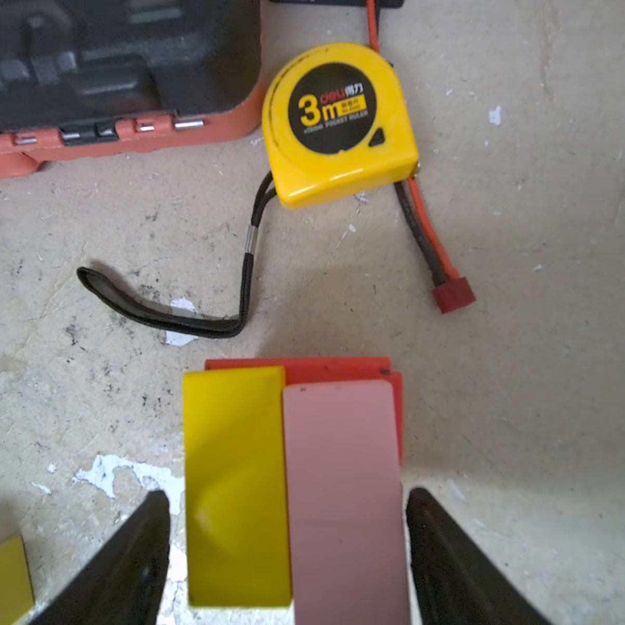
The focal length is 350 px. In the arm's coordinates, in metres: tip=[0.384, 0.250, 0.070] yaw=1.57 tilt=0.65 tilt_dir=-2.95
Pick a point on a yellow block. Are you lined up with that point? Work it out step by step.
Yellow block: at (236, 475)
Spot straight below the gripper: (282, 511)
Gap right in the image ≈ -0.012 m
Gap up in the image ≈ 0.008 m
Image right, in the arm's axes = (cos(yaw), sin(yaw)) = (cos(1.57), sin(1.57)) = (0.001, 1.000)
Image up, in the arm's axes = (-sin(yaw), cos(yaw)) = (-1.000, 0.001)
Move = gap right × image right + gap up × image up = -0.012 × (0.001, 1.000) + 0.008 × (-1.000, 0.001) = (-0.008, -0.012) m
Target = tip + move = (0.384, 0.250) + (-0.008, -0.012) = (0.376, 0.238) m
Distance to move = √((-0.008)² + (-0.012)²) = 0.014 m
Lined up (within 0.02 m)? 0.014 < 0.02, so yes
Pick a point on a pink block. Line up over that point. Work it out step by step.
Pink block: at (345, 487)
Spot straight below the gripper: (282, 511)
Gap right in the image ≈ 0.017 m
Gap up in the image ≈ 0.007 m
Image right, in the arm's axes = (cos(yaw), sin(yaw)) = (cos(1.57), sin(1.57)) = (0.001, 1.000)
Image up, in the arm's axes = (-sin(yaw), cos(yaw)) = (-1.000, 0.001)
Move = gap right × image right + gap up × image up = 0.017 × (0.001, 1.000) + 0.007 × (-1.000, 0.001) = (-0.007, 0.017) m
Target = tip + move = (0.384, 0.250) + (-0.007, 0.017) = (0.377, 0.267) m
Distance to move = √((-0.007)² + 0.017²) = 0.018 m
Lined up before moving (within 0.02 m)? 0.018 < 0.02, so yes
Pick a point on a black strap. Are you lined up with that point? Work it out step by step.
Black strap: at (166, 319)
Spot straight below the gripper: (282, 511)
Gap right in the image ≈ -0.061 m
Gap up in the image ≈ 0.057 m
Image right, in the arm's axes = (cos(yaw), sin(yaw)) = (cos(1.57), sin(1.57)) = (0.001, 1.000)
Image up, in the arm's axes = (-sin(yaw), cos(yaw)) = (-1.000, 0.001)
Move = gap right × image right + gap up × image up = -0.061 × (0.001, 1.000) + 0.057 × (-1.000, 0.001) = (-0.057, -0.061) m
Target = tip + move = (0.384, 0.250) + (-0.057, -0.061) = (0.327, 0.189) m
Distance to move = √((-0.057)² + (-0.061)²) = 0.083 m
Lined up (within 0.02 m)? 0.083 ≥ 0.02, so no
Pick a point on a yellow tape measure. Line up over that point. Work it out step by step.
Yellow tape measure: at (337, 124)
Spot straight below the gripper: (282, 511)
Gap right in the image ≈ 0.018 m
Gap up in the image ≈ 0.124 m
Image right, in the arm's axes = (cos(yaw), sin(yaw)) = (cos(1.57), sin(1.57)) = (0.001, 1.000)
Image up, in the arm's axes = (-sin(yaw), cos(yaw)) = (-1.000, 0.001)
Move = gap right × image right + gap up × image up = 0.018 × (0.001, 1.000) + 0.124 × (-1.000, 0.001) = (-0.124, 0.018) m
Target = tip + move = (0.384, 0.250) + (-0.124, 0.018) = (0.260, 0.268) m
Distance to move = √((-0.124)² + 0.018²) = 0.125 m
Lined up before moving (within 0.02 m)? 0.125 ≥ 0.02, so no
